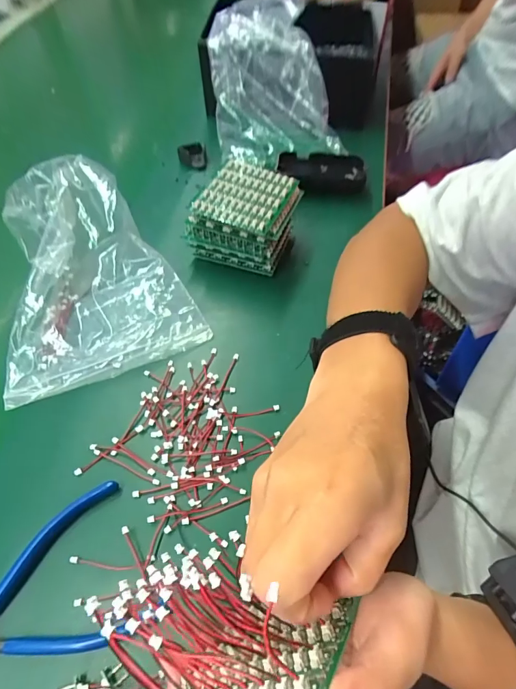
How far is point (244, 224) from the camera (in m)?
0.37
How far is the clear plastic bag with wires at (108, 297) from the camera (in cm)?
35.9
